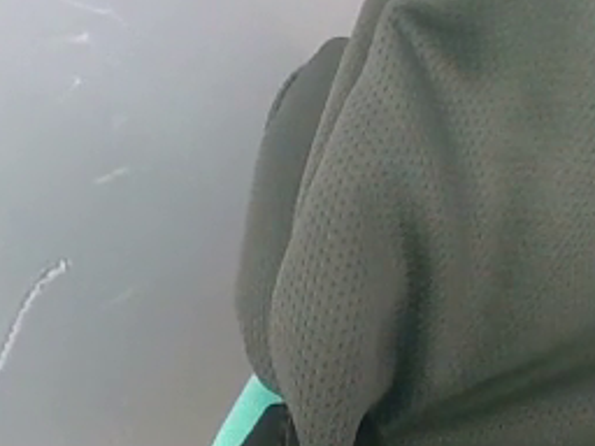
What's the z-distance of point (558, 42) from the camera?
Answer:
About 5.7 inches.
Say the depth of point (405, 226).
Answer:
About 5.2 inches.
Judge whether point (477, 196) lies more than 9 inches away from the camera.
Answer:
No.
At what distance from the camera does point (245, 94) appear?
Answer:
About 11.4 inches.
What is the distance between point (477, 196) and point (558, 42), measured point to point?
Answer:
About 1.1 inches.
Is point (454, 24) less than 9.4 inches away from where the picture was taken?
Answer:
Yes.
If you measured straight from point (577, 142) to point (454, 24) with a ruler, what would you get?
Answer:
About 1.1 inches.
